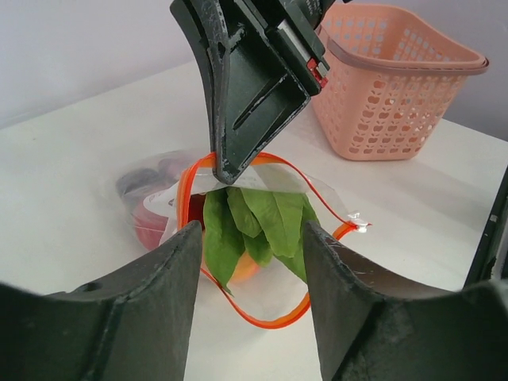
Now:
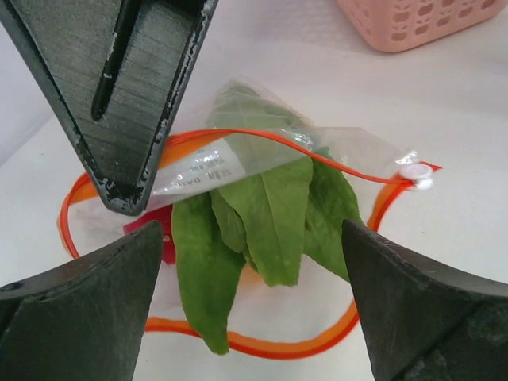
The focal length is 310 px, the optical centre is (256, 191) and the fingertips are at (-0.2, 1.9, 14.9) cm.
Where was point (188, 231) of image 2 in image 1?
[212, 221]
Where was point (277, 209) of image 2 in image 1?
[284, 217]
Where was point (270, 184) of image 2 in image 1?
[280, 203]
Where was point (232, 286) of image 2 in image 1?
[232, 266]
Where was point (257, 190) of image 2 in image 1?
[270, 205]
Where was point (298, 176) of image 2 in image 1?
[295, 204]
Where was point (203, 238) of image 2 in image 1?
[218, 229]
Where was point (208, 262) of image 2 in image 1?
[219, 245]
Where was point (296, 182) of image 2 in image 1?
[294, 207]
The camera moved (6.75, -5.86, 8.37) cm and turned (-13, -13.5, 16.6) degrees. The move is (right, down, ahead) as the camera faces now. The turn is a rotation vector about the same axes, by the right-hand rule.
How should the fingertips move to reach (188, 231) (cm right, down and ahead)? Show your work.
Same point in image 1: (212, 221)
Lens distortion: small
Corrected for the turn = (212, 221) rotated by (13, 13.5, -16.6) degrees = (285, 152)
Parallax in x = 285 − 188 = 97 px
Pixels from centre = 285 − 256 = 29 px
Depth = (focal length × move right − pixels from centre × move ahead) ÷ parallax = (310 × 6.75 − 29 × 8.37) ÷ 97 = (2092.5 − 242.73) ÷ 97 = 1849.77 ÷ 97 = 19.1 cm
Right of the camera = (x − centre x) × depth ÷ focal length = (188 − 256) × 19.1 ÷ 310 = -4.2 cm
Down from the camera = (y − centre y) × depth ÷ focal length = (231 − 191) × 19.1 ÷ 310 = 2.5 cm
Offset = (right, down, depth) − fingertips = (-4.2, 2.5, 19.1) − (-0.2, 1.9, 14.9) = (-4.0, 0.6, 4.2) cm
Between the fingers? no
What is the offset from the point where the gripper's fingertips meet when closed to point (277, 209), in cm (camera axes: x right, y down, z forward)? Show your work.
Same point in image 1: (284, 217)
Lens distortion: small
Corrected for the turn = (284, 217) rotated by (13, 13.5, -16.6) degrees = (357, 126)
Parallax in y = 126 − 209 = -83 px
Pixels from centre = 126 − 191 = -65 px
Depth = (focal length × move down − pixels from centre × move ahead) ÷ parallax = (310 × (-5.86) − (-65) × 8.37) ÷ (-83) = (-1816.6 − (-544.05)) ÷ (-83) = -1272.55 ÷ (-83) = 15.3 cm
Right of the camera = (x − centre x) × depth ÷ focal length = (277 − 256) × 15.3 ÷ 310 = 1.0 cm
Down from the camera = (y − centre y) × depth ÷ focal length = (209 − 191) × 15.3 ÷ 310 = 0.9 cm
Offset = (right, down, depth) − fingertips = (1.0, 0.9, 15.3) − (-0.2, 1.9, 14.9) = (1.2, -1.0, 0.4) cm
Between the fingers? maybe
